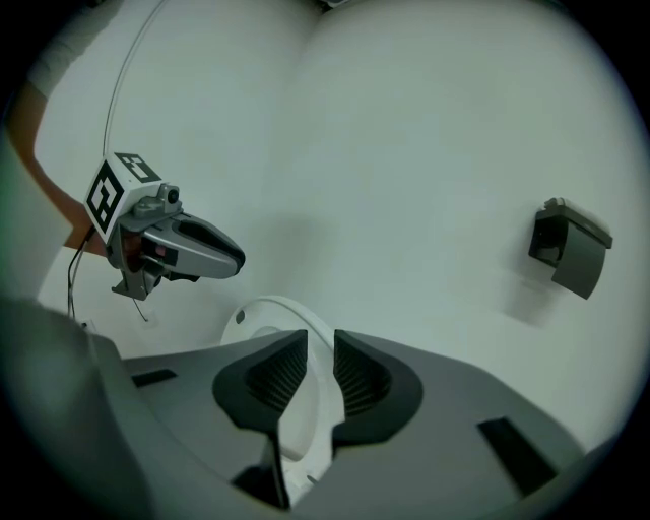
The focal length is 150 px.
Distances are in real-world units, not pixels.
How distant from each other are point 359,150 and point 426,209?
0.265 m

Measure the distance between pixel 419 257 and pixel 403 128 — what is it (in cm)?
34.9

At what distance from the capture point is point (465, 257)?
0.267 m

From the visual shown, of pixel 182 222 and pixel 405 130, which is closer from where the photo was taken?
pixel 182 222

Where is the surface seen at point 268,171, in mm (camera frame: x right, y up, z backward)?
(-283, 436, -705)

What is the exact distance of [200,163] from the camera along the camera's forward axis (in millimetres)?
488

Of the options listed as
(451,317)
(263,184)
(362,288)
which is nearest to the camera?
(451,317)

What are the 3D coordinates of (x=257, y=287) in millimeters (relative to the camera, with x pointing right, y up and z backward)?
(-372, -178, -812)

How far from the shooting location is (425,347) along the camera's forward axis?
1.059 feet

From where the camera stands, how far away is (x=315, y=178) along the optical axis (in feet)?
1.696

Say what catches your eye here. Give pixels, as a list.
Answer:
- dark wall fitting (569, 248)

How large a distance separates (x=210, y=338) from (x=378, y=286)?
970 mm

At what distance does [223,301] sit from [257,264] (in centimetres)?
28.8

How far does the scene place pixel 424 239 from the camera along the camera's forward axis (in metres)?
0.324

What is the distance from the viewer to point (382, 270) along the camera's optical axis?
39.3cm

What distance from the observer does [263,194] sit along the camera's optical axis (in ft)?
2.417

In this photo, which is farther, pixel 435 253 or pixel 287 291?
pixel 287 291

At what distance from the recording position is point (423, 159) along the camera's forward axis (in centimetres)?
30.3
